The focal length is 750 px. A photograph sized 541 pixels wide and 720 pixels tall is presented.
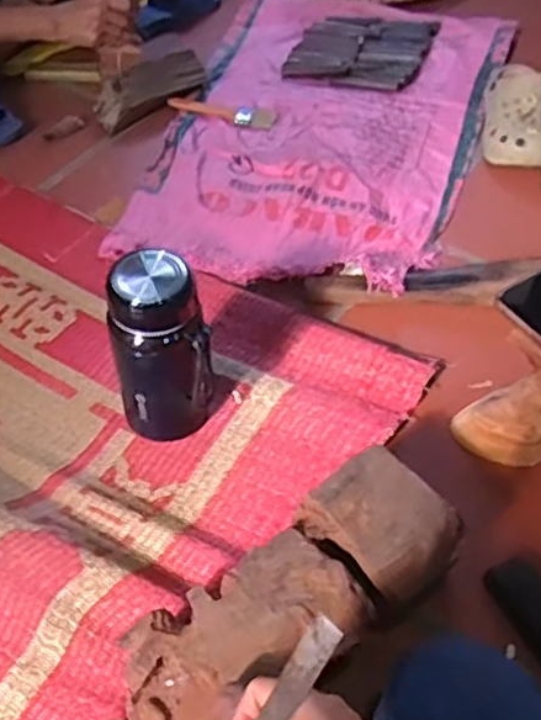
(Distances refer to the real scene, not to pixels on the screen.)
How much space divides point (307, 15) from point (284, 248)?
0.610 meters

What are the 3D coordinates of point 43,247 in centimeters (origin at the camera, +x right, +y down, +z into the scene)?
(-31.9, -15.6, 106.5)

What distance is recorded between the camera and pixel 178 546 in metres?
0.760

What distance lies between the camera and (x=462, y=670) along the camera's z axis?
22.31 inches

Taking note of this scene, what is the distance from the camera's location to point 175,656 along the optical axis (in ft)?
1.991

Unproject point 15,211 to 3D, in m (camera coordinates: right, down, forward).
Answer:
(-0.377, -0.216, 1.122)

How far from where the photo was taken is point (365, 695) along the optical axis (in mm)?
661

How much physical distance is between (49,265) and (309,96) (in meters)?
0.550

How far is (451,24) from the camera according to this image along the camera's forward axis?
144.5 centimetres

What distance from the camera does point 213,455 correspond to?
0.851 m

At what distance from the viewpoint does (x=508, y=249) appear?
1.191m

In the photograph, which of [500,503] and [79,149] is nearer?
[500,503]

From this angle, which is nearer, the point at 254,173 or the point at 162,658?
the point at 162,658

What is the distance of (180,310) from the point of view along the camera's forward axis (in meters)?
0.752

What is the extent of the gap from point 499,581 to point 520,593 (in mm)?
22

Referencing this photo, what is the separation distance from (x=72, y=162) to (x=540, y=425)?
80.3cm

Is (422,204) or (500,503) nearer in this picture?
(500,503)

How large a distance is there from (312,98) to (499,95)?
297mm

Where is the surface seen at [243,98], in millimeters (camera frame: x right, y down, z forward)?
(-47, -426, 1305)

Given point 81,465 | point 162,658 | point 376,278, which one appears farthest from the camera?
point 376,278

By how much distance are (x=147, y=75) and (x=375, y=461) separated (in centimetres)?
82.2

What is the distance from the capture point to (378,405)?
35.23 inches

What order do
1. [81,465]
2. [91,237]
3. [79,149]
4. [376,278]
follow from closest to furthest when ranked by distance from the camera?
1. [81,465]
2. [376,278]
3. [91,237]
4. [79,149]
